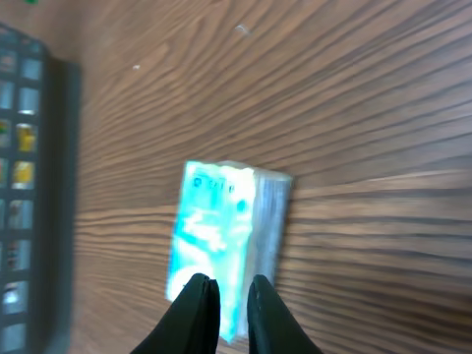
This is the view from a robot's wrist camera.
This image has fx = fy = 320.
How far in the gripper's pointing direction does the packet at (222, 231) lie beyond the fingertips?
I'd say 4.5cm.
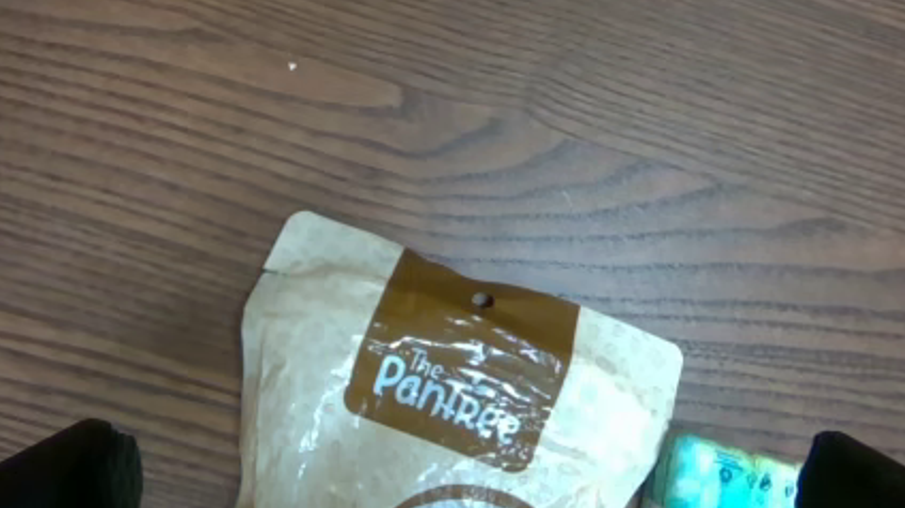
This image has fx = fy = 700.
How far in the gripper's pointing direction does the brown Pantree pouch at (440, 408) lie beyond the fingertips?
I'd say 10.6cm.
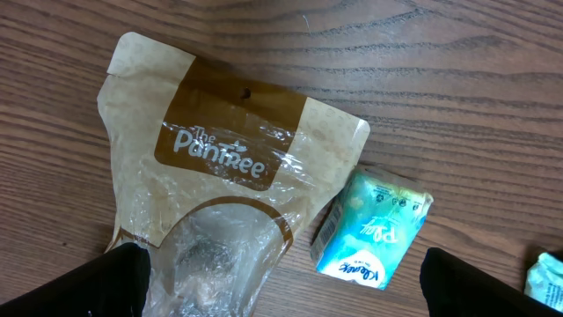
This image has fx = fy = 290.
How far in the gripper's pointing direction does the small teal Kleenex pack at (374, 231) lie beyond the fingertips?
I'd say 6.9cm.
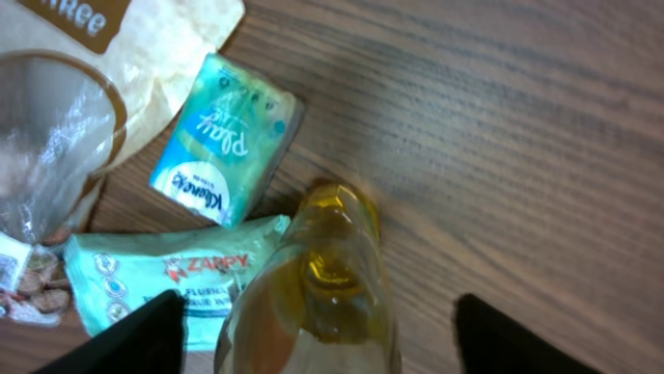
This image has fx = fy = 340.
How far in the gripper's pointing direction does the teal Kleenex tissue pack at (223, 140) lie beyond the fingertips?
I'd say 8.8cm.
